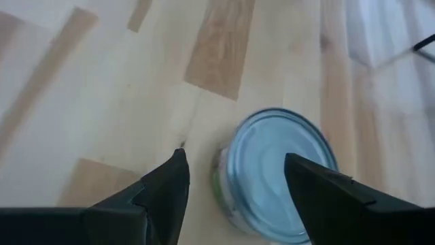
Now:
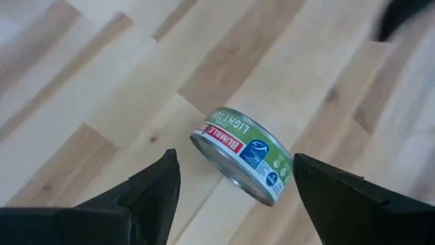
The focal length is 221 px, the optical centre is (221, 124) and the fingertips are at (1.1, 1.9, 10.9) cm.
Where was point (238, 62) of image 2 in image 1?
[230, 31]
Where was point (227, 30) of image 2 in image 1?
[205, 3]
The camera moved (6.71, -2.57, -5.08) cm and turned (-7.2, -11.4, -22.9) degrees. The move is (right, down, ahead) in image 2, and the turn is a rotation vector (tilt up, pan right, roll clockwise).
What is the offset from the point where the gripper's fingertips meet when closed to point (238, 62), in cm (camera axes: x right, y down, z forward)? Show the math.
In image 1: (230, 31)
Lens distortion: small
Corrected for the turn = (230, 31) rotated by (7.2, 11.4, 22.9) degrees = (322, 13)
Shift in x = 322 - 238 = 84 px
Pixels from centre = 322 - 221 = 101 px
Depth = (focal length * move right - pixels from centre * move ahead) / shift = (221 * 6.71 - 101 * (-5.08)) / 84 = (1482.91 - (-513.08)) / 84 = 1995.99 / 84 = 23.8 cm
Right of the camera = (x - centre x) * depth / focal length = (238 - 221) * 23.8 / 221 = 1.8 cm
Down from the camera = (y - centre y) * depth / focal length = (62 - 124) * 23.8 / 221 = -6.7 cm
From the fingertips = (right, down, depth) - fingertips = (1.8, -6.7, 23.8) - (1.1, 1.9, 10.9) = (0.7, -8.6, 12.9) cm
If I closed now, would that point be between the fingertips? no
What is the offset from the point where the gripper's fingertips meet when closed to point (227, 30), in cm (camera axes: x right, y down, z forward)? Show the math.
In image 1: (205, 3)
Lens distortion: small
Corrected for the turn = (205, 3) rotated by (7.2, 11.4, 22.9) degrees = (309, -27)
Shift in x = 309 - 227 = 82 px
Pixels from centre = 309 - 221 = 88 px
Depth = (focal length * move right - pixels from centre * move ahead) / shift = (221 * 6.71 - 88 * (-5.08)) / 82 = (1482.91 - (-447.04)) / 82 = 1929.95 / 82 = 23.5 cm
Right of the camera = (x - centre x) * depth / focal length = (227 - 221) * 23.5 / 221 = 0.6 cm
Down from the camera = (y - centre y) * depth / focal length = (30 - 124) * 23.5 / 221 = -10.0 cm
From the fingertips = (right, down, depth) - fingertips = (0.6, -10.0, 23.5) - (1.1, 1.9, 10.9) = (-0.5, -11.9, 12.6) cm
If I closed now, would that point be between the fingertips? no
